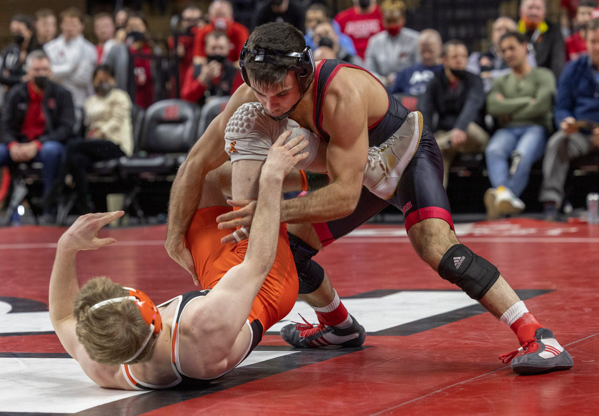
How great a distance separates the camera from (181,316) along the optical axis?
4.49 m

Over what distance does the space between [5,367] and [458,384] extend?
1.66 meters

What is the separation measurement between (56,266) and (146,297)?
0.65 m

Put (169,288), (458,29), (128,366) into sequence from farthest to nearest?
(458,29), (169,288), (128,366)

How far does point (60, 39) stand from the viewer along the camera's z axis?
20.3 m

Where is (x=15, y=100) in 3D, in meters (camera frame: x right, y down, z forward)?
(-3.33, -1.26, 18.14)

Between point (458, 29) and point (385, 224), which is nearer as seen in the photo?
point (385, 224)

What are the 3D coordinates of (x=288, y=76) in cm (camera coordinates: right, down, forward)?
(-4, -42, 500)

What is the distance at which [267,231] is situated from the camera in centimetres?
469

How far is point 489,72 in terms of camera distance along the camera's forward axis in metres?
16.8

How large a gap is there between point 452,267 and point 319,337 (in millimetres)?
989

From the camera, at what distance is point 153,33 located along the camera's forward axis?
28297 millimetres

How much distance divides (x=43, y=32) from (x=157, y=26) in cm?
763

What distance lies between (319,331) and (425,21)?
15.4 m

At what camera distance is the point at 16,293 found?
29.1 feet

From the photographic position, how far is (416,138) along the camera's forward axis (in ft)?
19.5

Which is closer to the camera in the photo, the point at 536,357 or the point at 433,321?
the point at 536,357

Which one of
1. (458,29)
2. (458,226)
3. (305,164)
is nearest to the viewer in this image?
(305,164)

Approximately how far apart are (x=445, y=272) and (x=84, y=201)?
12918 mm

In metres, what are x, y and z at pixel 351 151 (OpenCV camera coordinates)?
(0.17, -0.19, 5.17)

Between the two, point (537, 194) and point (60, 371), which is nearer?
point (60, 371)

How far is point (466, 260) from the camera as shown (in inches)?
206

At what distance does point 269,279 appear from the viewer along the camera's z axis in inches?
200
